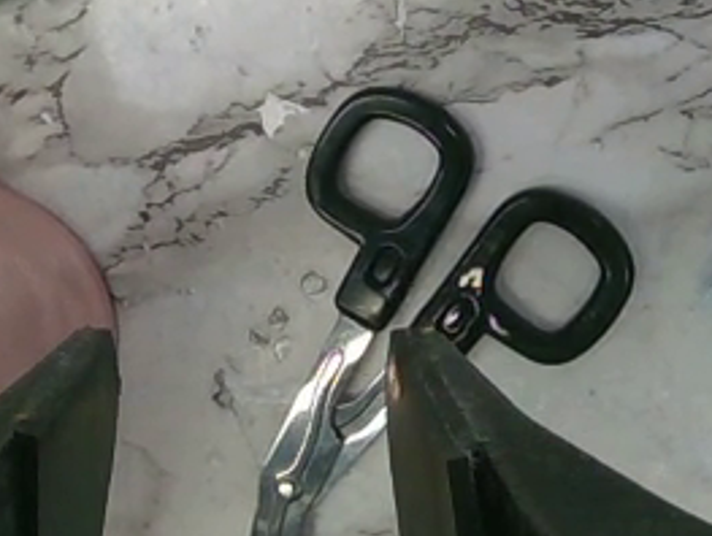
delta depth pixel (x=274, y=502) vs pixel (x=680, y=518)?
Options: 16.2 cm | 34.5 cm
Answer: 16.2 cm
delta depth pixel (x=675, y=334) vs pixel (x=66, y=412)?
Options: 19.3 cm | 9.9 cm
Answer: 9.9 cm
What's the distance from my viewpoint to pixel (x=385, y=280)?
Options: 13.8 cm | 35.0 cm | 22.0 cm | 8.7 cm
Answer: 22.0 cm
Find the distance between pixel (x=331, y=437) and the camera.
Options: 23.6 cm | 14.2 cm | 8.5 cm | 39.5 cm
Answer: 23.6 cm
